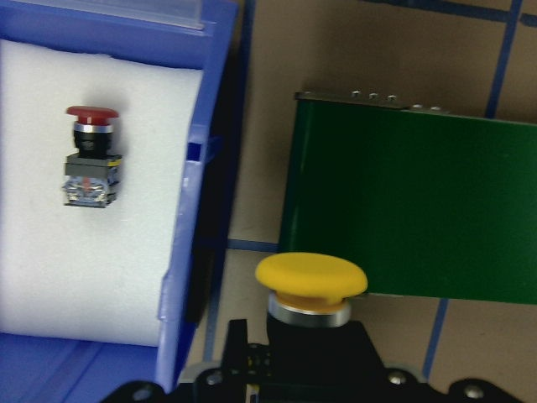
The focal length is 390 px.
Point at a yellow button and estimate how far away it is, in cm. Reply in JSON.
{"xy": [303, 274], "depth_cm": 15.2}
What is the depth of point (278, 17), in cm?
34.2
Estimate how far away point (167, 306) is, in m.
0.255
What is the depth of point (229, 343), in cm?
13.6
